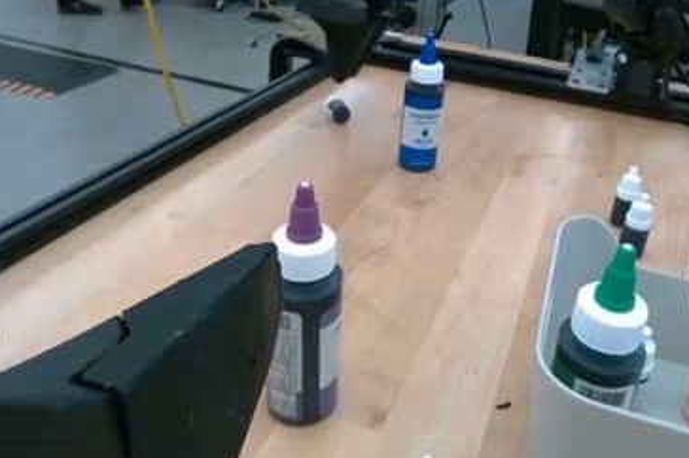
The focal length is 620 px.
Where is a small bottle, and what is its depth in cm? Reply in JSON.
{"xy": [426, 82], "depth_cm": 48.9}
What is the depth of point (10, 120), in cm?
214.2
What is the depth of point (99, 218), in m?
0.408
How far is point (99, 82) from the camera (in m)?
2.540
